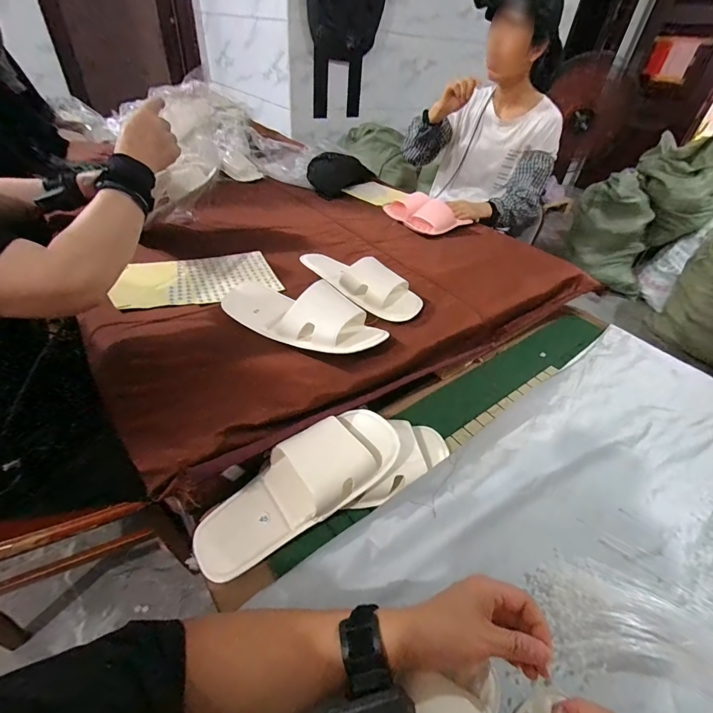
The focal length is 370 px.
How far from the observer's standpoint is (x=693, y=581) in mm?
458

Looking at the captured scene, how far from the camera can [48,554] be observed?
1018 mm

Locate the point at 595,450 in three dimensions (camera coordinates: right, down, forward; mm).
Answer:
(387, 152, 598)

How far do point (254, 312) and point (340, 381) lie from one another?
18.8cm

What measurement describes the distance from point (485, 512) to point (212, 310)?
520 millimetres

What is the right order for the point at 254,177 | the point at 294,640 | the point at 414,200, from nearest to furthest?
the point at 294,640, the point at 414,200, the point at 254,177

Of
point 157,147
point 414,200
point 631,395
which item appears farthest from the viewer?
point 414,200

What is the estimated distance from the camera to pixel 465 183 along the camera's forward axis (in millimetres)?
1257

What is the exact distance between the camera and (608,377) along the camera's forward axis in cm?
73.8

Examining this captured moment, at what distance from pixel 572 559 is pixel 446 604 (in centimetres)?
23.0

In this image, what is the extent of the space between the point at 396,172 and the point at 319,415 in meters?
2.165

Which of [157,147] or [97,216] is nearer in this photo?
[97,216]

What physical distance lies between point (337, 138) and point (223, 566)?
8.543ft

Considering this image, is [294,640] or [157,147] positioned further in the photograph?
[157,147]

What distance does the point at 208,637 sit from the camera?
33.4 cm

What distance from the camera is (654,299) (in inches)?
87.88

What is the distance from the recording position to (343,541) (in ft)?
1.480

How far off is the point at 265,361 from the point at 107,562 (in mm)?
949

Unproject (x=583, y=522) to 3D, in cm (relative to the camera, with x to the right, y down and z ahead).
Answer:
(31.1, 22.8, 50.6)

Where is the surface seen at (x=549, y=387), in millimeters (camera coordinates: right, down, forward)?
(361, 59, 689)

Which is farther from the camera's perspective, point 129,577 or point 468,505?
point 129,577

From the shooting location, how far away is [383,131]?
87.10 inches

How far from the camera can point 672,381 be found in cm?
75.6
